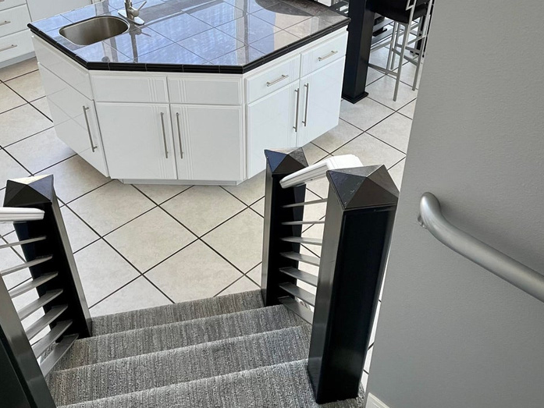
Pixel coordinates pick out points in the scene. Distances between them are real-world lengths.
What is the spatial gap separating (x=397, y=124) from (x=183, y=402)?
282 cm

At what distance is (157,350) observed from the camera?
2511mm

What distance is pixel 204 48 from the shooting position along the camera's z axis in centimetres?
322

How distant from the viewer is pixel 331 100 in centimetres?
386

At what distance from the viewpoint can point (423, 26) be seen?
14.6ft

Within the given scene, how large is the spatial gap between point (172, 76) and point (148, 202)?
32.6 inches

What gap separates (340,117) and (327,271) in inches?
107

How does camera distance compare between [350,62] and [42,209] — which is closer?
[42,209]

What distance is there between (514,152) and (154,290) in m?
2.37

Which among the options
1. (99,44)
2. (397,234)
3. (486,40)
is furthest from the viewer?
(99,44)

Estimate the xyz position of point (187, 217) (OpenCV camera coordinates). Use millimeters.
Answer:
(-478, 73, 3514)

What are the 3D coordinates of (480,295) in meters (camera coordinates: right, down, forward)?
(0.43, 0.19, 1.26)

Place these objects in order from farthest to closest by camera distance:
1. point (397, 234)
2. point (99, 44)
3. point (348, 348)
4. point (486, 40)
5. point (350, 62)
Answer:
point (350, 62)
point (99, 44)
point (348, 348)
point (397, 234)
point (486, 40)

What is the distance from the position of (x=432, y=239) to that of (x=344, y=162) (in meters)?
0.53

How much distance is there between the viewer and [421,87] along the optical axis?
43.7 inches

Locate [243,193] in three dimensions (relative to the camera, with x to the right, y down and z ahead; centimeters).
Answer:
(-17, -7, 368)

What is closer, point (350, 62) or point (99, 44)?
point (99, 44)

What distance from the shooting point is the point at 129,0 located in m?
3.41

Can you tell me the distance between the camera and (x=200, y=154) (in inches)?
137

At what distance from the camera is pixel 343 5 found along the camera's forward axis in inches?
176

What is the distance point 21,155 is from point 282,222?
2225 millimetres

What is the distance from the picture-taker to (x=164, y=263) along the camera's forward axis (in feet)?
10.7

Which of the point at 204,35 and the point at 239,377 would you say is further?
the point at 204,35
